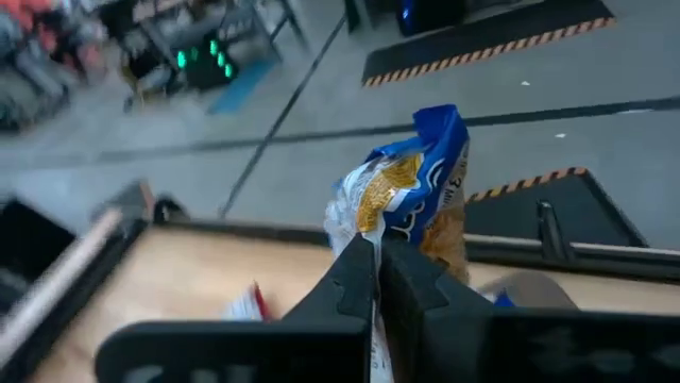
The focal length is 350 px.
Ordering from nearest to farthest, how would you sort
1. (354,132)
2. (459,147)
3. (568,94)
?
(459,147)
(568,94)
(354,132)

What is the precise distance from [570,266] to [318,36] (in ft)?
10.50

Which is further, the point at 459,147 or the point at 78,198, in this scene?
the point at 78,198

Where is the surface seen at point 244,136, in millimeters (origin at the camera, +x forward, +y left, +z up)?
(2468, 686, 400)

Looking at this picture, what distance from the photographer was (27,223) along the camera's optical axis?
6.000ft

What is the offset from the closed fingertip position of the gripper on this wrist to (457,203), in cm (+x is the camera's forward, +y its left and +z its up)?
(1.1, -3.0, 1.5)

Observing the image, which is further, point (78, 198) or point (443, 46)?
point (78, 198)

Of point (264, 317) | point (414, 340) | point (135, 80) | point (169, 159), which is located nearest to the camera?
point (414, 340)

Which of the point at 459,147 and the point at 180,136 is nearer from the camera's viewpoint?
the point at 459,147

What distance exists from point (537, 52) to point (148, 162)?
112.51 inches

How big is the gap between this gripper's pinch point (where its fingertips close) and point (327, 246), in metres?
0.37

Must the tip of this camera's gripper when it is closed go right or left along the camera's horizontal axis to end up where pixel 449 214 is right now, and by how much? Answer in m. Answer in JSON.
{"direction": "right", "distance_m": 0.027}

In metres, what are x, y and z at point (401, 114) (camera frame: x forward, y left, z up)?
(1.952, -0.343, 0.442)

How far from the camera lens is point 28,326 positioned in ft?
1.96

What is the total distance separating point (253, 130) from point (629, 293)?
240.6 centimetres

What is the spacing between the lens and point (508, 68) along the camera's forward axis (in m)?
1.87

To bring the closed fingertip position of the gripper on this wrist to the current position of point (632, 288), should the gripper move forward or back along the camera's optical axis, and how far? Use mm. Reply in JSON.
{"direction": "forward", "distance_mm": 203}

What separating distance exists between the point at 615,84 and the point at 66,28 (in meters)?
4.81

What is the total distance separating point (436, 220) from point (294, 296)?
0.37m

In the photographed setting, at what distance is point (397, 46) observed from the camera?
2475 millimetres

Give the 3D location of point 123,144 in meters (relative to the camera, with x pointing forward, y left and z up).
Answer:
(3.241, 2.058, 0.458)

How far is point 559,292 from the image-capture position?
0.33 metres

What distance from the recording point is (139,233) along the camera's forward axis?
26.81 inches

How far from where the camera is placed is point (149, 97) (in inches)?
142.49

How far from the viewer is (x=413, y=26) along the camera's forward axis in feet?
7.73

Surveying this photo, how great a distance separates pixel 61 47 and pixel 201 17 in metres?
2.14

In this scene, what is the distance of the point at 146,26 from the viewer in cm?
308.6
